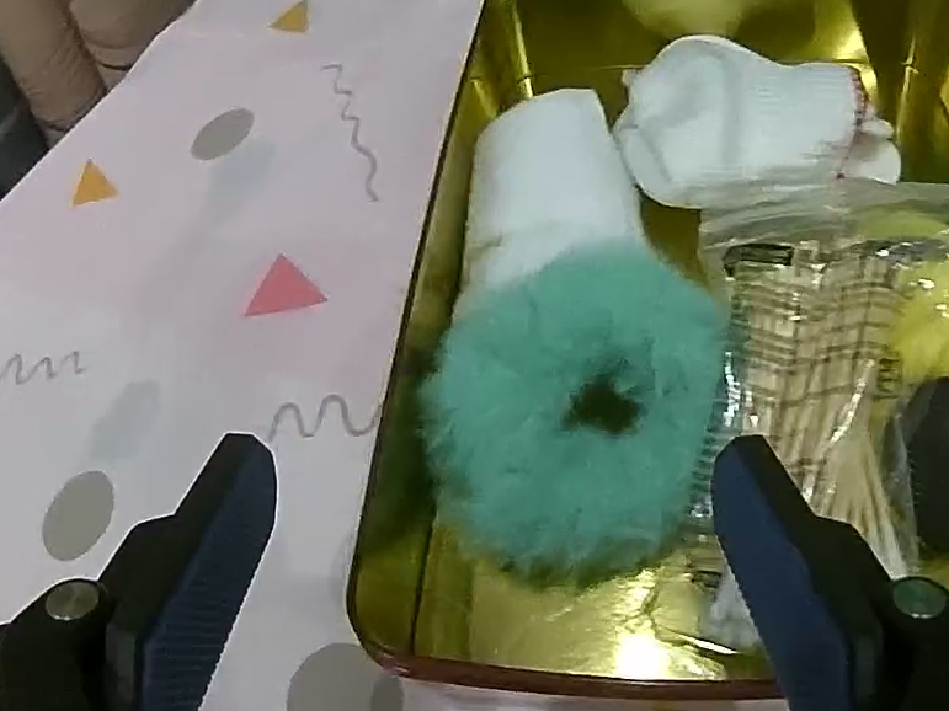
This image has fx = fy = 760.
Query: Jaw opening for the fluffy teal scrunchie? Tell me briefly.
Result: I'd say 65 mm.
